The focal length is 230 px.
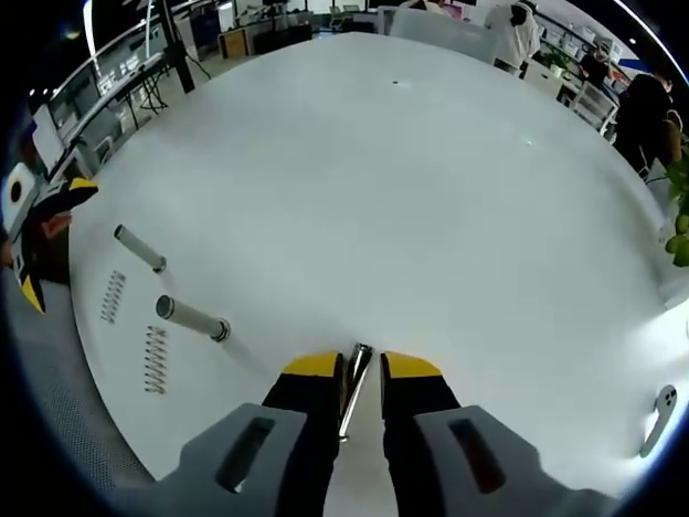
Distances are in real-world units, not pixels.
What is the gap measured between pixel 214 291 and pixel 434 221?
17.3 cm

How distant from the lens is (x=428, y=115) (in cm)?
25.4

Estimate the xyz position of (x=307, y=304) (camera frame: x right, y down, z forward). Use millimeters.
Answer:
(-23, 29, 145)

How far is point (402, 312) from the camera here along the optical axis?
14.1 centimetres

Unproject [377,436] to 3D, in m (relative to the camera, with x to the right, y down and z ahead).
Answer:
(0.017, 0.103, 0.105)

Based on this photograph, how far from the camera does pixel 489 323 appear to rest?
0.133 m

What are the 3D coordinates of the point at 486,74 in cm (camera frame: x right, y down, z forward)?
(40.0, -52.4, 41.7)

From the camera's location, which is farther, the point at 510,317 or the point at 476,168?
the point at 476,168

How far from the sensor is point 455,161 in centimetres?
20.7

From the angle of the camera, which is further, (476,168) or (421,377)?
(476,168)

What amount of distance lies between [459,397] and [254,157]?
0.895ft

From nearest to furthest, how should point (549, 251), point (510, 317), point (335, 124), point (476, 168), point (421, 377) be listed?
1. point (421, 377)
2. point (510, 317)
3. point (549, 251)
4. point (476, 168)
5. point (335, 124)

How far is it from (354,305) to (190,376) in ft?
0.417

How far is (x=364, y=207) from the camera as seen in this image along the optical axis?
18.0 centimetres

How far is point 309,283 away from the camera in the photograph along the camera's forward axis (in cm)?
15.2

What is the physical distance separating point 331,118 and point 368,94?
0.097 m

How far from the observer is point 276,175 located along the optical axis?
201mm

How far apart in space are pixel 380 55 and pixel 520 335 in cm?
63.7

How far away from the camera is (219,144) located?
23.7 cm

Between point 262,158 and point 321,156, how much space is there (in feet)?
0.206

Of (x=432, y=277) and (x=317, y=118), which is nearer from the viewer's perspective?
(x=432, y=277)

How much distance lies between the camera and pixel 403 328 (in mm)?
136

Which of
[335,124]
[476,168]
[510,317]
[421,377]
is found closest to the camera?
[421,377]
